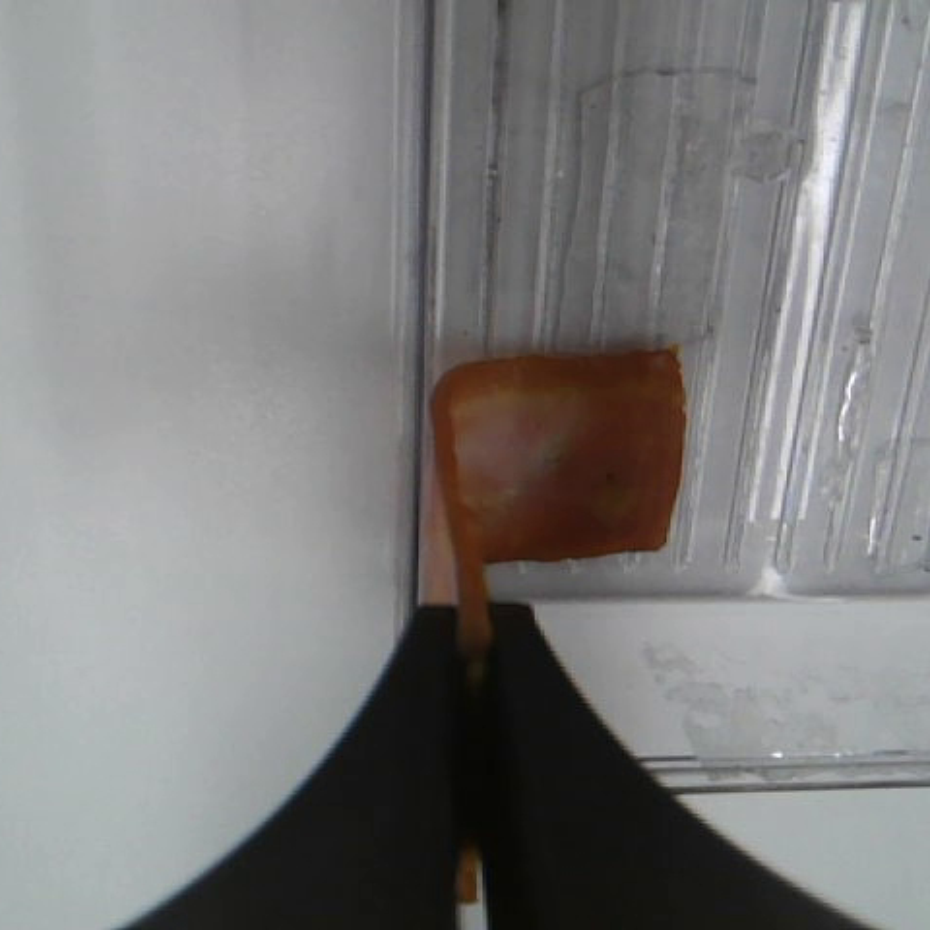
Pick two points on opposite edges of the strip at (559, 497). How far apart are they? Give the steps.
True span ≈ 4.8 cm
Endpoints: (443, 513), (681, 482)
Apparent span = √((681 - 443)² + (513 - 482)²) = 240 px
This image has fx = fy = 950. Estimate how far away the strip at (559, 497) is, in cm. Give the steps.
Depth = focal length · true span / apparent span = 950 · 4.8 / 240 = 19.0 cm
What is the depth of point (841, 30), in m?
0.169
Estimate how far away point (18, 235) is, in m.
0.168
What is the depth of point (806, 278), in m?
0.184
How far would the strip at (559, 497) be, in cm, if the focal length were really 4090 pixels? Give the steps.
Depth = focal length · true span / apparent span = 4090 · 4.8 / 240 = 81.8 cm
